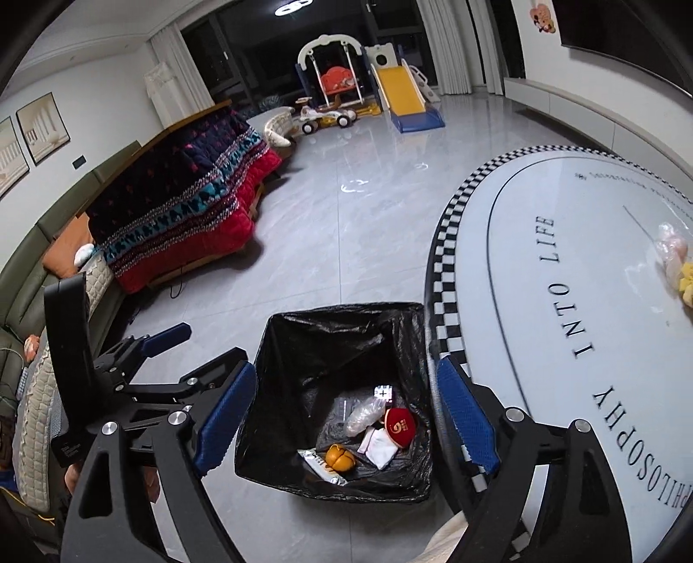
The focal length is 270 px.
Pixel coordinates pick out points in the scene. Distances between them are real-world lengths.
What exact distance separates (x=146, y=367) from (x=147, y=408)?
3.745 ft

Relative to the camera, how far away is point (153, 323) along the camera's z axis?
1.086m

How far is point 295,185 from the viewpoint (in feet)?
5.131

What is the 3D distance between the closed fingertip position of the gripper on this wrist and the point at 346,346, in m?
0.423

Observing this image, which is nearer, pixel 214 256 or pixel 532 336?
pixel 532 336

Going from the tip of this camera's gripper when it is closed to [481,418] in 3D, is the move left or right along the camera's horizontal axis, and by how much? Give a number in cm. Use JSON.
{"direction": "right", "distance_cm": 4.2}

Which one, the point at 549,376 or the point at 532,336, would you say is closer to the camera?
the point at 549,376

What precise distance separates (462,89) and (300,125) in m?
2.189

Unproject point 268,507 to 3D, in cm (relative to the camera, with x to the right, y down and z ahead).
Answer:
(-18.9, 52.2, 47.1)

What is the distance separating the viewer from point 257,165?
142.8cm

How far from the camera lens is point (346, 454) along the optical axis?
1.631 ft

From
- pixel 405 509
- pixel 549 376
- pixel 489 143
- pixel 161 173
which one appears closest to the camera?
pixel 549 376

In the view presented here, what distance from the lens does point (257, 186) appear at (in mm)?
1507

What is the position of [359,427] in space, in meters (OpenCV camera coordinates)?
(0.027, 0.294, 0.529)

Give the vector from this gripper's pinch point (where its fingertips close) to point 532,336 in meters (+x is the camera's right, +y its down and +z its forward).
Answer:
(0.153, 0.000, 0.051)

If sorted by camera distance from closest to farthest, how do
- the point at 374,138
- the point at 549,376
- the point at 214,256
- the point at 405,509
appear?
the point at 549,376, the point at 405,509, the point at 214,256, the point at 374,138

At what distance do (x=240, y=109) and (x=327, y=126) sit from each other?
155.7cm

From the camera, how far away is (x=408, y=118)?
188.5 cm

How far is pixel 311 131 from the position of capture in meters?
2.408

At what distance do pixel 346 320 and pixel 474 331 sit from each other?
1.127ft

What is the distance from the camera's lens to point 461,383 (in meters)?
0.089

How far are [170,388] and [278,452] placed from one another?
43.7 centimetres

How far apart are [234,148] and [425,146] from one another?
45.84 inches

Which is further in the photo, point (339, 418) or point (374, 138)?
point (374, 138)

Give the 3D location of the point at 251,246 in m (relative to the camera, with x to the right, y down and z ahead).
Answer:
(-0.459, -0.224, 1.224)

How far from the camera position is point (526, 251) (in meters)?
0.236

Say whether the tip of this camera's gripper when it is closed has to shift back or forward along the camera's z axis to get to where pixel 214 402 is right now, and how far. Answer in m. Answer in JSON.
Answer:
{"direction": "back", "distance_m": 0.050}
